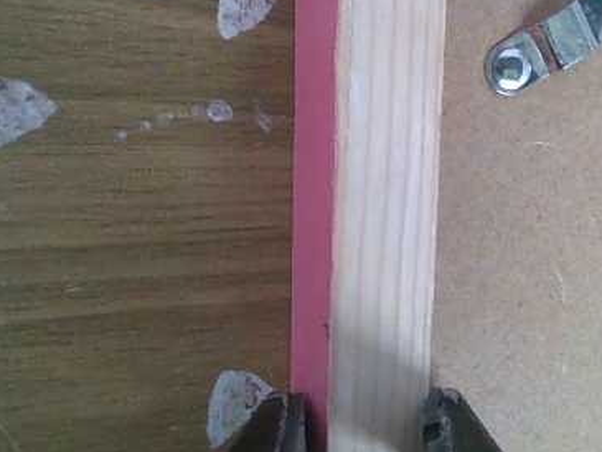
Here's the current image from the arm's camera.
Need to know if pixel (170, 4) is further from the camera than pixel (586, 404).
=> No.
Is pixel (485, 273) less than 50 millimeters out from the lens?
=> No.
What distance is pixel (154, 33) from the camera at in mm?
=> 88
